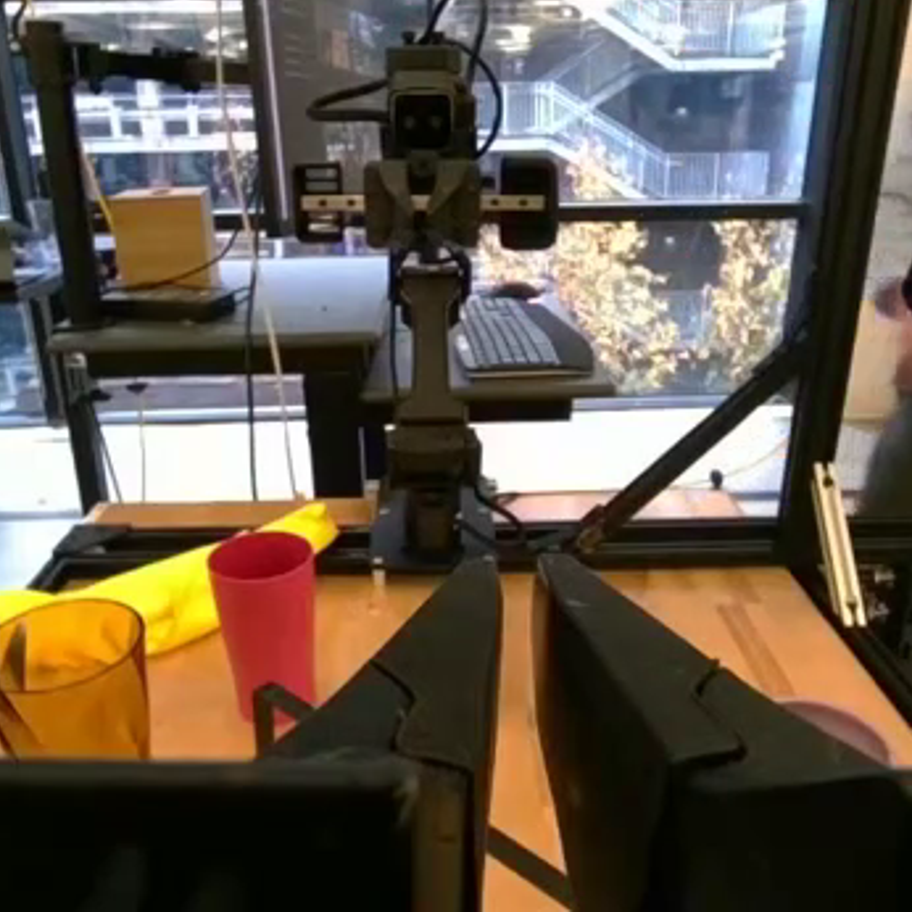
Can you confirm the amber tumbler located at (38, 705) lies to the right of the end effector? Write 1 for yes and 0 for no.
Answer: 0
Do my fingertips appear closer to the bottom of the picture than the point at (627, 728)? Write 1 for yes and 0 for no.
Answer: 0
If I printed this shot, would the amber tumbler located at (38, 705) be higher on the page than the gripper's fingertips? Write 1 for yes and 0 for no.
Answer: 0
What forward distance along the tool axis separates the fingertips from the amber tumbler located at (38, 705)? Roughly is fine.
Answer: about 0.28 meters
